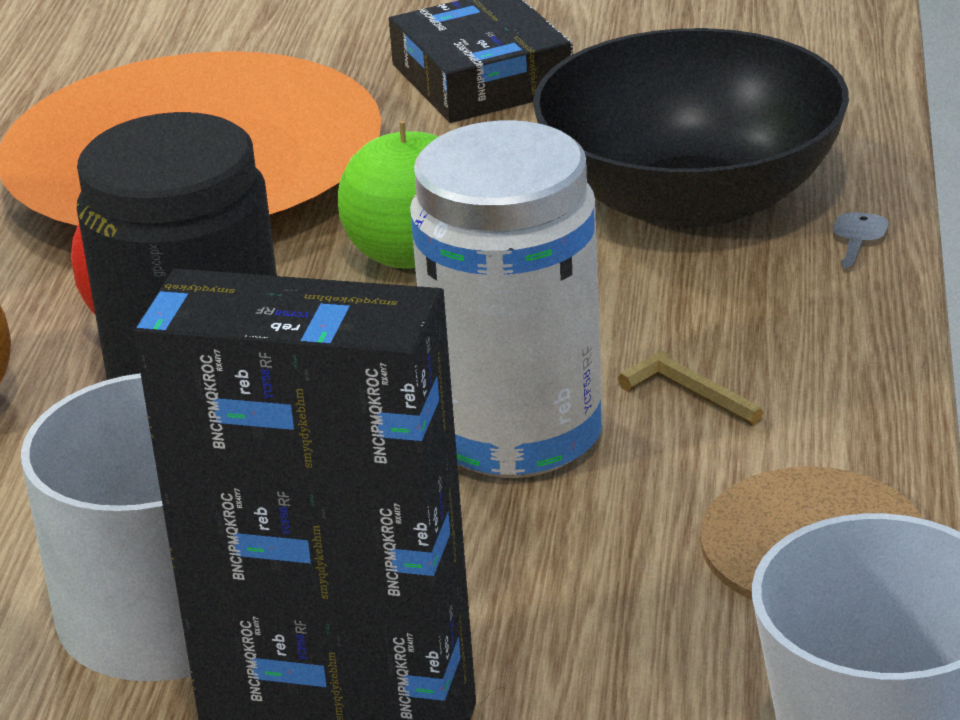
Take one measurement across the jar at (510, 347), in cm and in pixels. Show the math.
Actual size: about 14.2 cm
Opposite edges: (497, 121), (518, 477)
Size in the image = sqrt((518 - 497)^2 + (477 - 121)^2) = 357 px
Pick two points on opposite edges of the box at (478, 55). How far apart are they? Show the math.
Actual size: about 9.1 cm
Opposite edges: (402, 74), (563, 35)
Size in the image = sqrt((563 - 402)^2 + (74 - 35)^2) = 166 px
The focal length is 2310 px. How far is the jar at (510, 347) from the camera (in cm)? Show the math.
Distance from the camera = focal length * actual size / size in the image = 2310 * 14.2 / 357 = 91.9 cm
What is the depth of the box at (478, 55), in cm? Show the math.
Distance from the camera = focal length * actual size / size in the image = 2310 * 9.1 / 166 = 126.6 cm
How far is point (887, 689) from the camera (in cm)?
70.6
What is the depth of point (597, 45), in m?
1.143
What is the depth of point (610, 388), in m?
0.983
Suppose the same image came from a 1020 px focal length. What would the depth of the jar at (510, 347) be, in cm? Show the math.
Distance from the camera = focal length * actual size / size in the image = 1020 * 14.2 / 357 = 40.6 cm
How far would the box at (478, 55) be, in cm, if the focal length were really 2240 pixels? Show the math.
Distance from the camera = focal length * actual size / size in the image = 2240 * 9.1 / 166 = 122.8 cm
